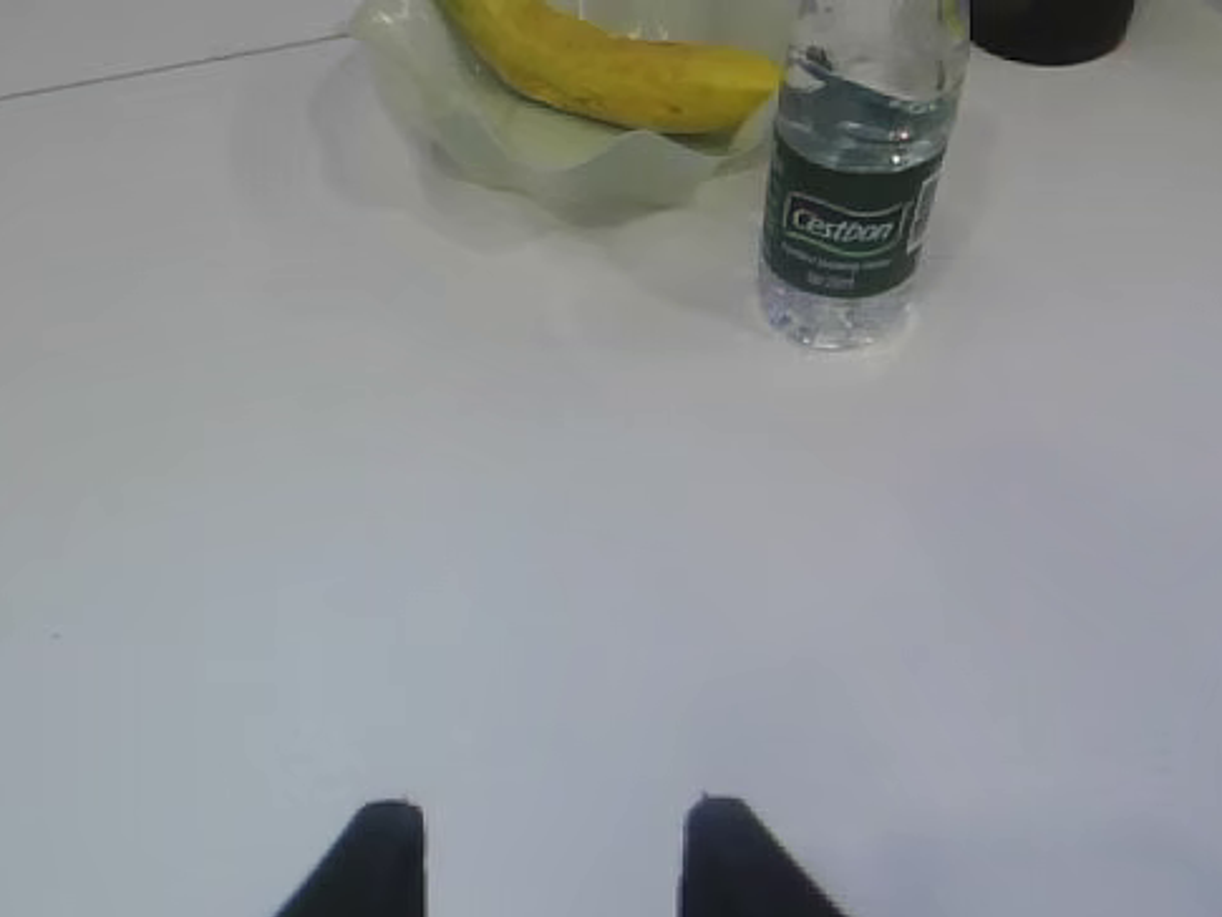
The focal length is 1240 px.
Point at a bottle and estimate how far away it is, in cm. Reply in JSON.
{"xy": [870, 89], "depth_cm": 40.0}
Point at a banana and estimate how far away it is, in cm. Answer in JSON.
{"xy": [545, 51], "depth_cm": 57.7}
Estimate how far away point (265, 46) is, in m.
0.65
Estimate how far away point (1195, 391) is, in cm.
45.7
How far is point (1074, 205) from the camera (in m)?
0.53
